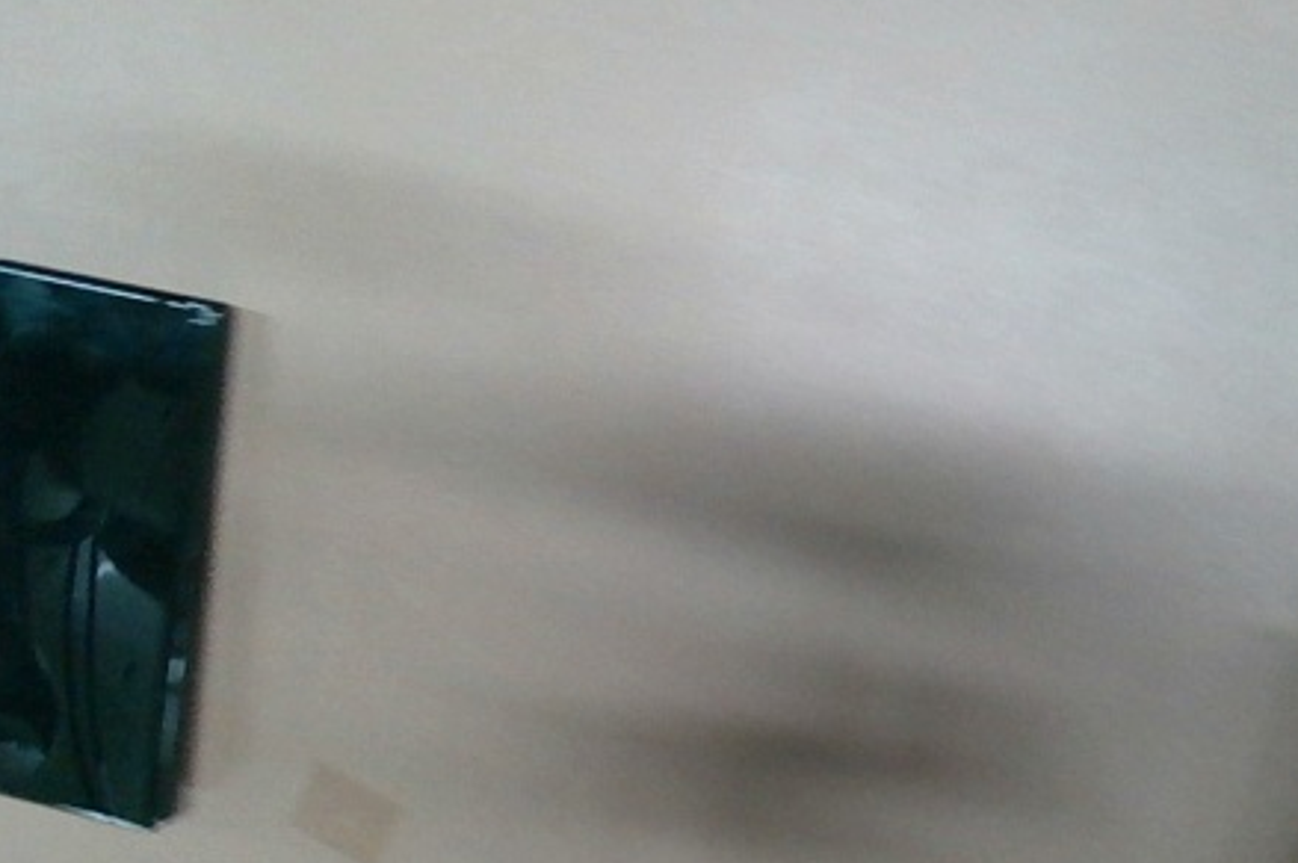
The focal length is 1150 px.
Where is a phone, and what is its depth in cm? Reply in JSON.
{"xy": [96, 397], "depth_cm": 32.5}
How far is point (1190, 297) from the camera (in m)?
0.30
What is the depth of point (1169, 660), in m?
0.32
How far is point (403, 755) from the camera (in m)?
0.34
